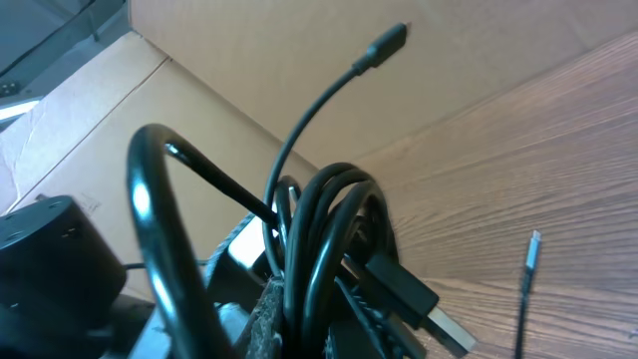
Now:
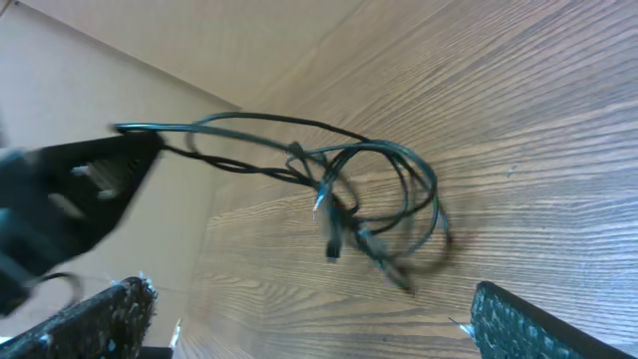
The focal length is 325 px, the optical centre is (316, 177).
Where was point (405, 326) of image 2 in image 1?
out of view
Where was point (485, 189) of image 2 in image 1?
[600, 343]
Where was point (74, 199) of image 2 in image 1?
moved
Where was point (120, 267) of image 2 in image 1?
hidden
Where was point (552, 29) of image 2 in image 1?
out of view
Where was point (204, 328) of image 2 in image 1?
out of view
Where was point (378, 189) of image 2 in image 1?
[465, 300]
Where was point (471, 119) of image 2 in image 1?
[584, 259]
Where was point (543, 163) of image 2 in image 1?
out of view
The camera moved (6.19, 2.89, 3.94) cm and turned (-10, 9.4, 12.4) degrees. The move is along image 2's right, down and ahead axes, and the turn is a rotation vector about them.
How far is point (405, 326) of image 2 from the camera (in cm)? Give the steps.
Match in image 1: out of view, so can't triangulate
Estimated depth ≈ 32.3 cm
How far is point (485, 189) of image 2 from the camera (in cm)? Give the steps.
Match in image 1: (600, 343)
Lens distortion: small
Corrected for the turn = (600, 343) rotated by (10, -9.4, -12.4) degrees = (524, 215)
Shift in x = 524 − 485 = 39 px
Pixels from centre = 524 − 316 = 208 px
Depth = (focal length × move right − pixels from centre × move ahead) / shift = (325 × 6.19 − 208 × 3.94) / 39 = (2011.75 − 819.52) / 39 = 1192.23 / 39 = 30.6 cm
